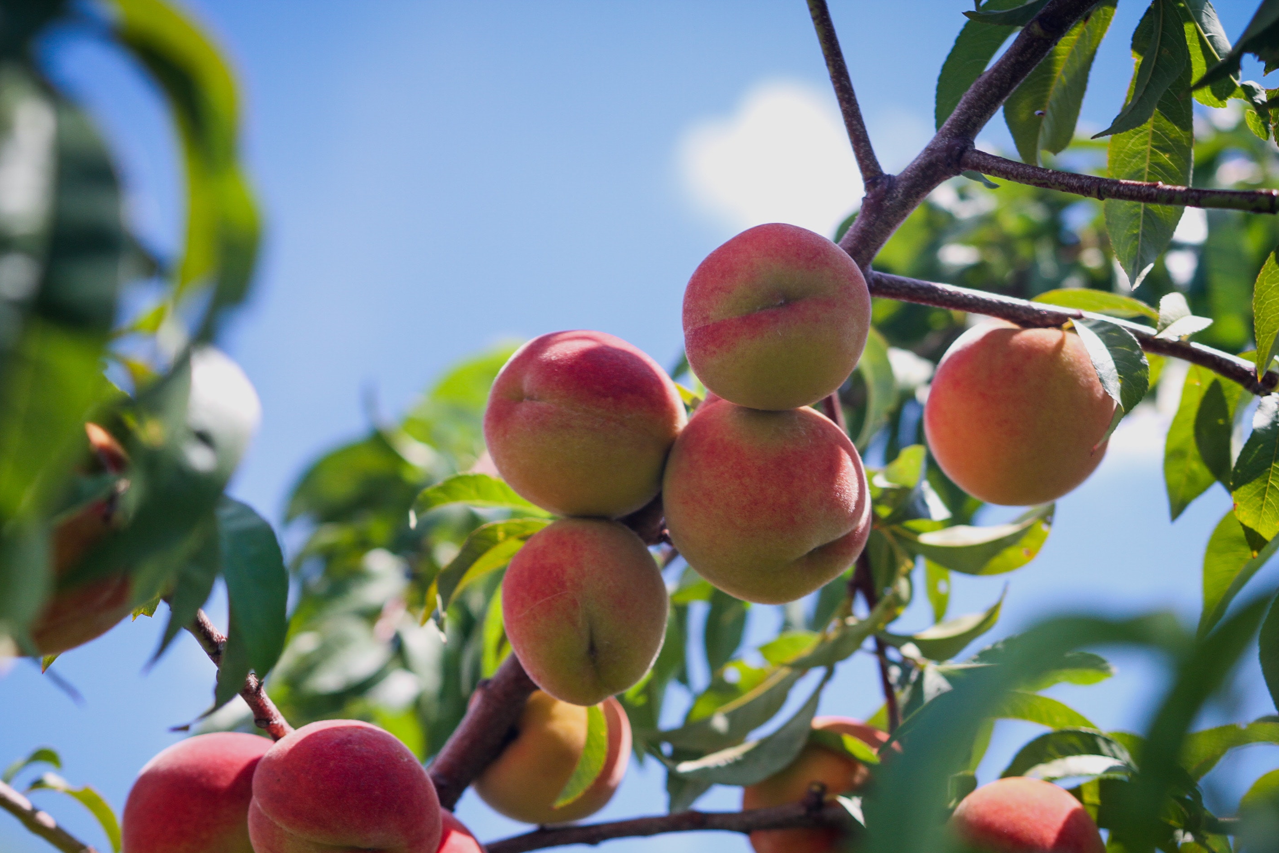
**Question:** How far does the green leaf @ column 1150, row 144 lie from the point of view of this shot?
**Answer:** 48.6 cm

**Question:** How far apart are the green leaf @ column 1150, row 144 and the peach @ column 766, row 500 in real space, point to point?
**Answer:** 20.3 cm

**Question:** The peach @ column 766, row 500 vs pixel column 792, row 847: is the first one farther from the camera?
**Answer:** No

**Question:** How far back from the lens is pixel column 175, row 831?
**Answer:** 44.3 cm

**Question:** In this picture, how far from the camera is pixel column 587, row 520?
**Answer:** 46.9 cm

